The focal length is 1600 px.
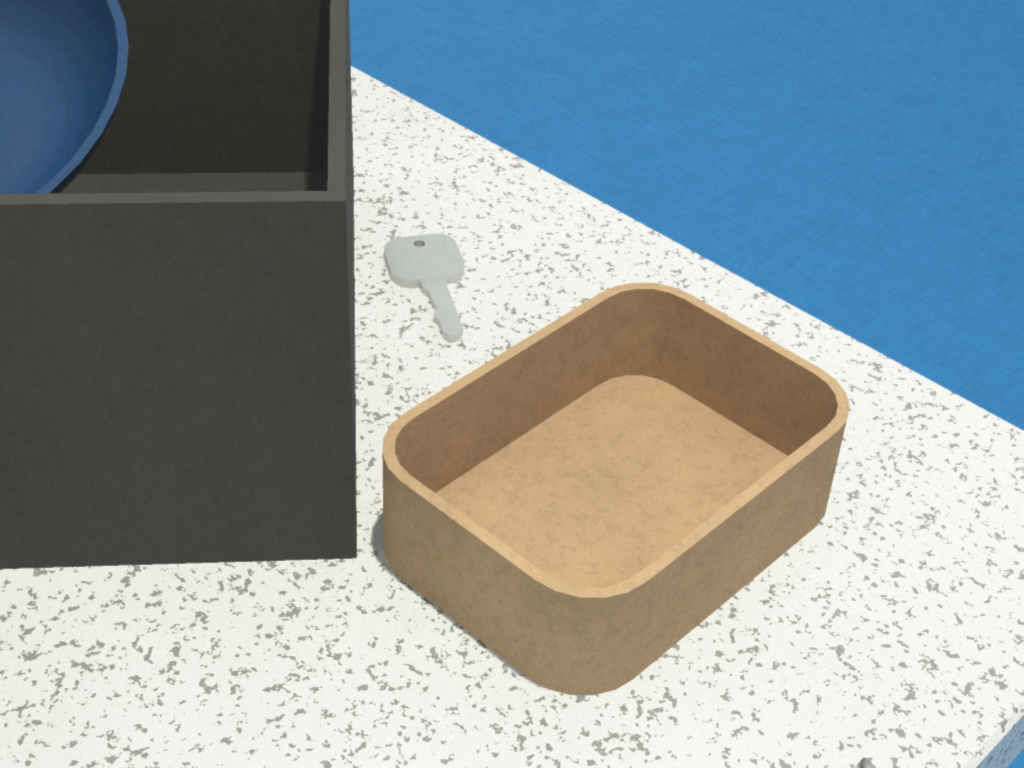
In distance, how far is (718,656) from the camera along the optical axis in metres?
0.429

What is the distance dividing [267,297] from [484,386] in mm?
89

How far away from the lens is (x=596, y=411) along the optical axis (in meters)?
0.499

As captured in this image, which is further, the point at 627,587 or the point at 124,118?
the point at 124,118

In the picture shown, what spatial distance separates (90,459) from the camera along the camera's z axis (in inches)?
16.50

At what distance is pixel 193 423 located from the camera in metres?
0.414

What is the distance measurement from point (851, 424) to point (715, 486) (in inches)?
2.25

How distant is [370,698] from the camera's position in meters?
0.413

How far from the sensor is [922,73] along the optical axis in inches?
91.72

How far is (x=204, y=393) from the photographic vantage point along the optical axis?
408 millimetres

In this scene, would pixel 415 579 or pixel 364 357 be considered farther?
pixel 364 357

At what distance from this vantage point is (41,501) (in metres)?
0.427

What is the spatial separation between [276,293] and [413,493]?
6.7cm

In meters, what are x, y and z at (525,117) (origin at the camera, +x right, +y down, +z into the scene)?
(0.018, -0.364, 2.190)

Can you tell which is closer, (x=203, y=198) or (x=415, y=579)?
(x=203, y=198)

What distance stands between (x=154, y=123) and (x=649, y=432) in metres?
0.220

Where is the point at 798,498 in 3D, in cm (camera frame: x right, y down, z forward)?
(8.0, 3.2, 44.6)
